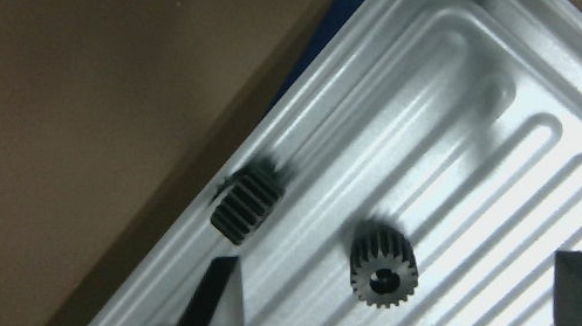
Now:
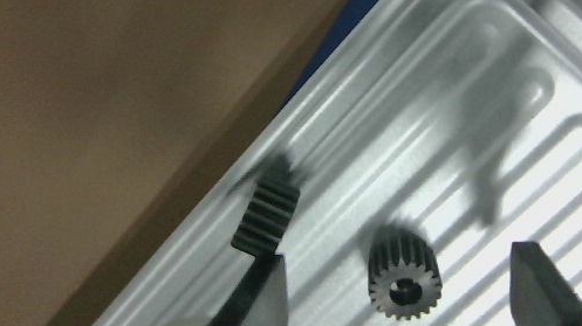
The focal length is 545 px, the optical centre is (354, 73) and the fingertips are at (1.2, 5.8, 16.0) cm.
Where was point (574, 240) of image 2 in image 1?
[539, 230]
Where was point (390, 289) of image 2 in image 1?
[370, 279]
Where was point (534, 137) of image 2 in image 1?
[499, 135]
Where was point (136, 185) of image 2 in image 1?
[130, 188]
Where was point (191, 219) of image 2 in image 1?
[183, 218]
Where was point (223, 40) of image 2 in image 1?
[211, 50]
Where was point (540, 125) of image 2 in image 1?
[504, 125]
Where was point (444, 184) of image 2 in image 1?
[419, 180]
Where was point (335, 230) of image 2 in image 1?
[319, 226]
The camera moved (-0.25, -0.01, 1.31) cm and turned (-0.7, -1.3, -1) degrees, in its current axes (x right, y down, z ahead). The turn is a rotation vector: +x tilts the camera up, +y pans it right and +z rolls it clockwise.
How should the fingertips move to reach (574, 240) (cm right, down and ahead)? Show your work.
Same point in image 1: (539, 230)
Lens distortion: small
Without the rotation = (539, 230) rotated by (0.7, 1.3, 1) degrees = (549, 227)
Disparity in x = 549 - 574 = -25 px
Pixels from centre = 549 - 354 = 195 px
Depth = (focal length × move right - pixels from centre × move ahead) / disparity = (545 × (-0.25) - 195 × 1.31) / (-25) = (-136.25 - 255.45) / (-25) = -391.7 / (-25) = 15.7 cm
Right of the camera = (x - centre x) × depth / focal length = (574 - 354) × 15.7 / 545 = 6.3 cm
Down from the camera = (y - centre y) × depth / focal length = (240 - 73) × 15.7 / 545 = 4.8 cm
Offset = (right, down, depth) - fingertips = (6.3, 4.8, 15.7) - (1.2, 5.8, 16.0) = (5.1, -1.0, -0.3) cm
Between the fingers? no
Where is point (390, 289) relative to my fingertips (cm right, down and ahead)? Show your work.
Same point in image 1: (370, 279)
Lens distortion: small
Without the rotation = (370, 279) rotated by (0.7, 1.3, 1) degrees = (379, 272)
Disparity in y = 272 - 289 = -17 px
Pixels from centre = 272 - 73 = 199 px
Depth = (focal length × move down - pixels from centre × move ahead) / disparity = (545 × (-0.01) - 199 × 1.31) / (-17) = (-5.45 - 260.69) / (-17) = -266.14 / (-17) = 15.7 cm
Right of the camera = (x - centre x) × depth / focal length = (390 - 354) × 15.7 / 545 = 1.0 cm
Down from the camera = (y - centre y) × depth / focal length = (289 - 73) × 15.7 / 545 = 6.2 cm
Offset = (right, down, depth) - fingertips = (1.0, 6.2, 15.7) - (1.2, 5.8, 16.0) = (-0.2, 0.4, -0.3) cm
Between the fingers? yes
